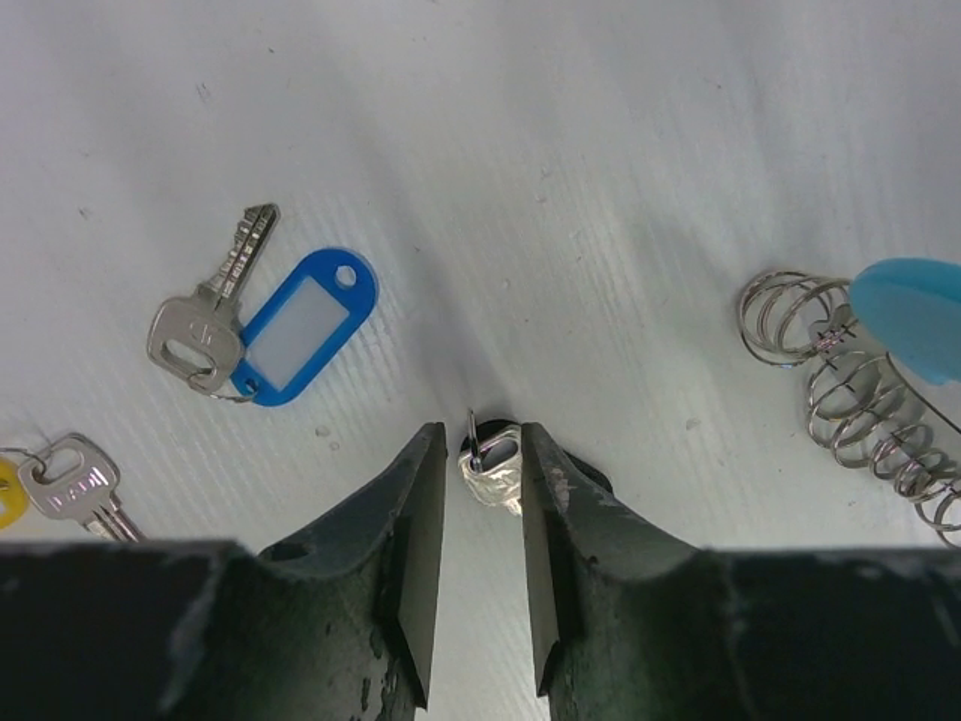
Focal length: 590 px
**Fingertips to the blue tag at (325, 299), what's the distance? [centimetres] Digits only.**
5.3

